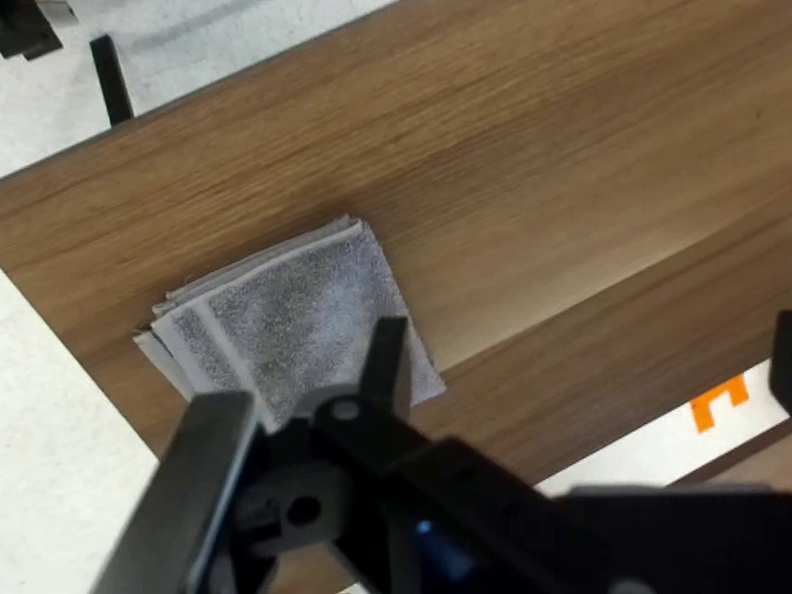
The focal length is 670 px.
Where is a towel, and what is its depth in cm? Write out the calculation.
Pixel: (296, 315)
Endpoints: (172, 383), (394, 281)
Span in the image = sqrt((394 - 172)^2 + (383 - 281)^2) = 244 px
Physical span ≈ 18.2 cm
Distance from the camera = focal length * physical span / span in the image = 670 * 18.2 / 244 = 50.0 cm
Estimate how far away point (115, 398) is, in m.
0.498
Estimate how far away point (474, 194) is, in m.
0.519
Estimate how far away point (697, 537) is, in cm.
8.7
